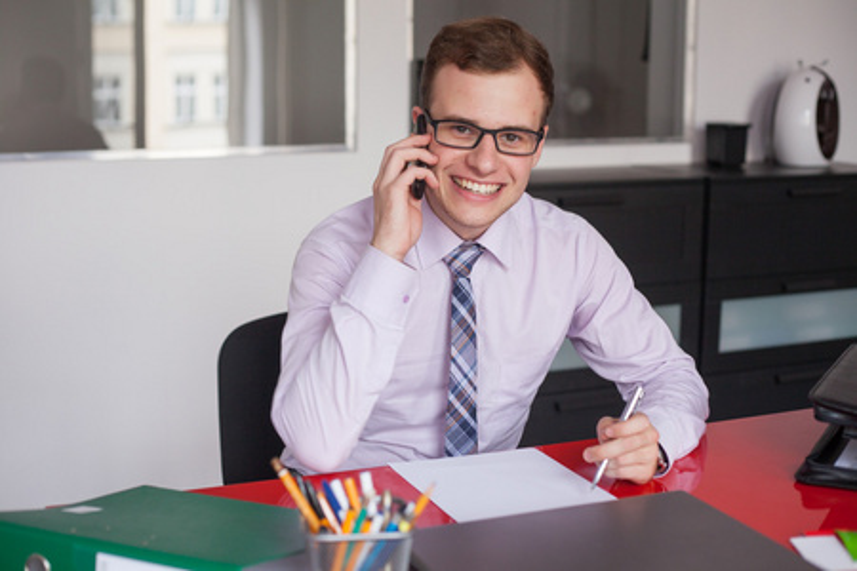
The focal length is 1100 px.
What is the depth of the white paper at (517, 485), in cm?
148.1
